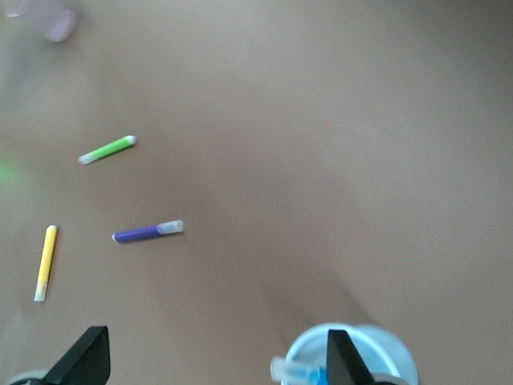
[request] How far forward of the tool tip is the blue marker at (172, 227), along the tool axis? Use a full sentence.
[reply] Along the tool axis, the blue marker at (172, 227) sits beyond the tool tip by 34.1 cm.
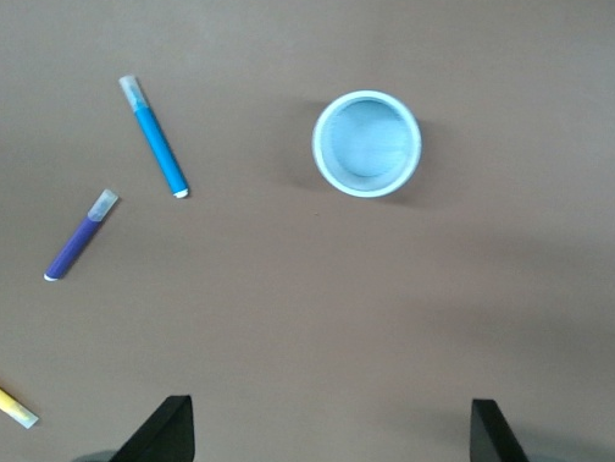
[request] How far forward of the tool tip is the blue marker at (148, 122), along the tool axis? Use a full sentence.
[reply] Along the tool axis, the blue marker at (148, 122) sits beyond the tool tip by 35.0 cm.
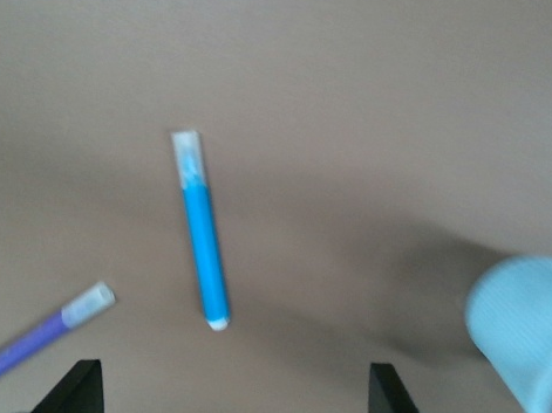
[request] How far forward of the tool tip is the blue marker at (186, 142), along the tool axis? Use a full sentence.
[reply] Along the tool axis, the blue marker at (186, 142) sits beyond the tool tip by 13.3 cm.
